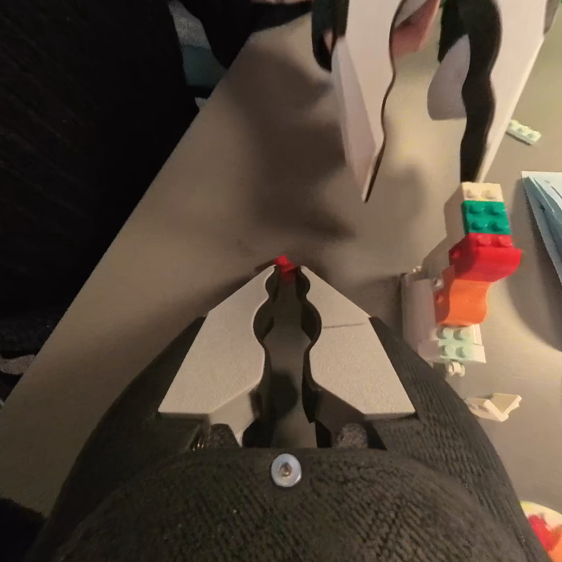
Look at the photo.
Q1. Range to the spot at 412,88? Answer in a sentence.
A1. The spot at 412,88 is at a depth of 21.6 centimeters.

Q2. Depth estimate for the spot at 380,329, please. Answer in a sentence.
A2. Along the camera's viewing axis, the spot at 380,329 is 8.9 centimeters out.

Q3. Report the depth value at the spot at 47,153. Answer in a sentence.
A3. Looking through the camera, the spot at 47,153 is about 15.7 centimeters away.

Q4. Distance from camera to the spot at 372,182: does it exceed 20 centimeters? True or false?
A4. false

